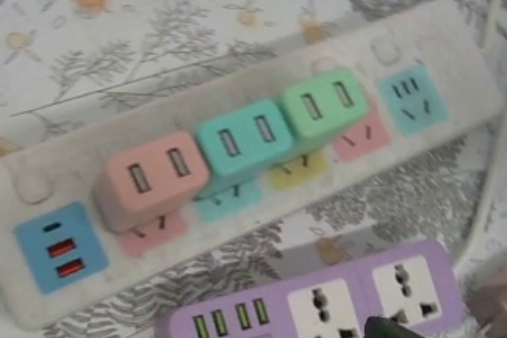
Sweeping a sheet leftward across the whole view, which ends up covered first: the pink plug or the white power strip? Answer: the white power strip
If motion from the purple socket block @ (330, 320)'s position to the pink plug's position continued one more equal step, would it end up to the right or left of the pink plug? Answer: left
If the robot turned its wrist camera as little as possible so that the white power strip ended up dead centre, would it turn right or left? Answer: right
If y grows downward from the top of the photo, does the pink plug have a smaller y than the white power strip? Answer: no
